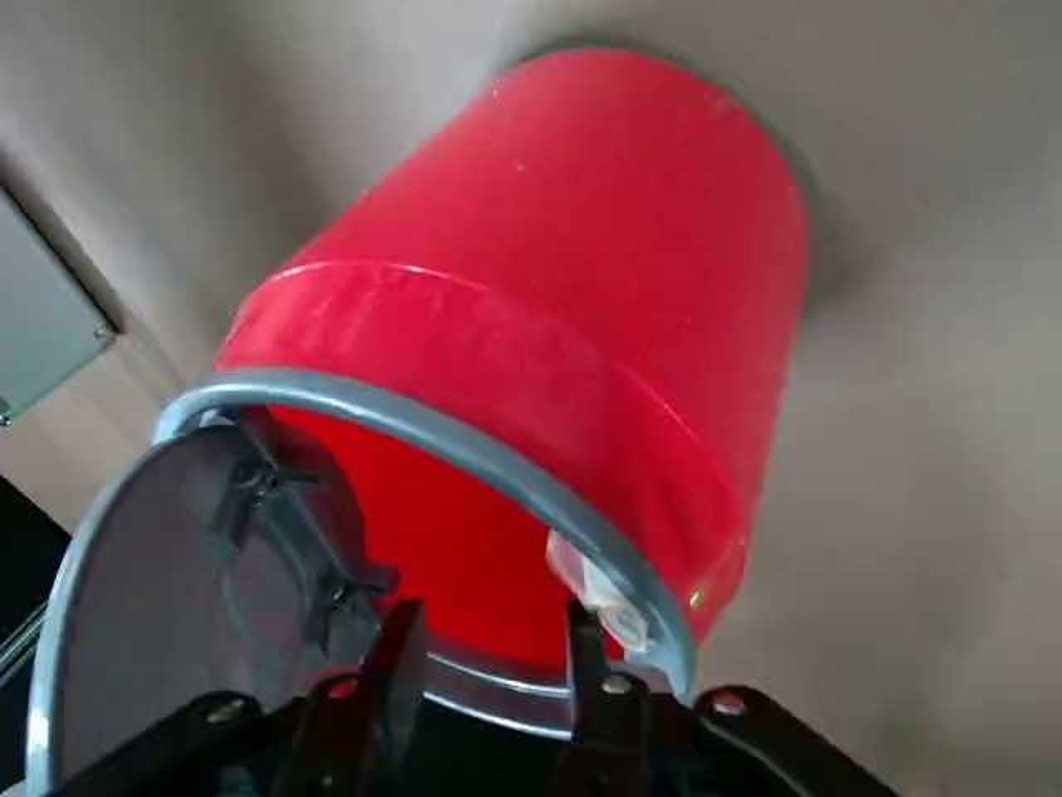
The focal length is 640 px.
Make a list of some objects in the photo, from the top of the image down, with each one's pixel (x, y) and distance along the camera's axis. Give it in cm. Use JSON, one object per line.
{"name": "red trash can", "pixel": [573, 309], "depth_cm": 14.4}
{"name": "gray metal box", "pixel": [50, 329], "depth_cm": 53.7}

